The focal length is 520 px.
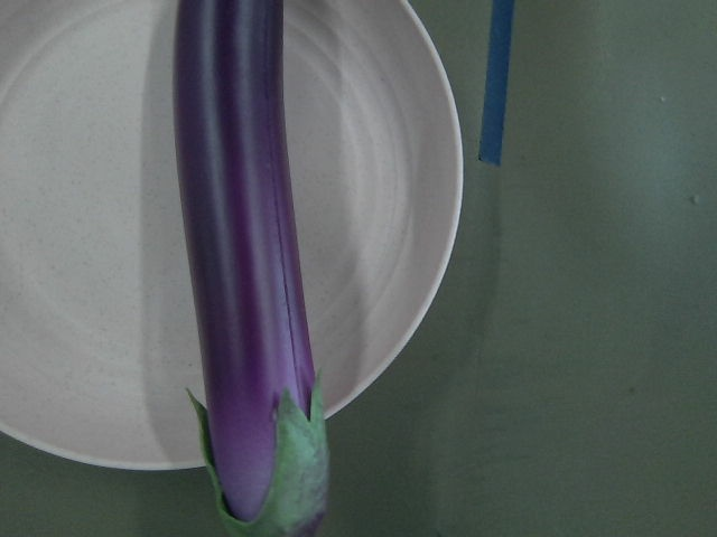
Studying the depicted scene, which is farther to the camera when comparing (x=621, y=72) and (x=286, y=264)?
(x=621, y=72)

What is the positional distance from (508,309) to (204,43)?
165mm

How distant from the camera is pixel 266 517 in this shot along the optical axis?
160 millimetres

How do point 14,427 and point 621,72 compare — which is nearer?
point 14,427

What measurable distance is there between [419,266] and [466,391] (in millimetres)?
64

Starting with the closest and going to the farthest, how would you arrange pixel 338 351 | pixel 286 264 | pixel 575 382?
pixel 286 264 → pixel 338 351 → pixel 575 382

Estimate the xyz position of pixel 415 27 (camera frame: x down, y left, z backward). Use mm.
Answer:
(-99, -23, -210)

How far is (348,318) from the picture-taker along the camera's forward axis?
22.4 centimetres

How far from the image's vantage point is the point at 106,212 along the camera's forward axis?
0.221m

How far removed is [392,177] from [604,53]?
12.2 cm

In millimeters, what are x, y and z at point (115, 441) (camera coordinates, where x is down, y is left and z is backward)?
(64, 92, -197)

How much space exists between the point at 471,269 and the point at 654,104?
12.1cm

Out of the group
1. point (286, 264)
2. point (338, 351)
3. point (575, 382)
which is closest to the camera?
point (286, 264)

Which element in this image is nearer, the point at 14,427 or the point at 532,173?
the point at 14,427

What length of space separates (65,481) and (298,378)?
0.125 metres

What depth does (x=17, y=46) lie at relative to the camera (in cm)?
21.8

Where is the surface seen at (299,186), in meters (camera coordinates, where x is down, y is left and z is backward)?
(-0.038, 0.026, -0.229)

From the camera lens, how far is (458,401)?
9.19 inches

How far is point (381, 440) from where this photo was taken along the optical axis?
229 mm

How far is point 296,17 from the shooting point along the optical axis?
23.1cm

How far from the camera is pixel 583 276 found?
0.242 meters

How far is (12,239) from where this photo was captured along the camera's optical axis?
21.7cm

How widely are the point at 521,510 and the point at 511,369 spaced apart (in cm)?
6.3
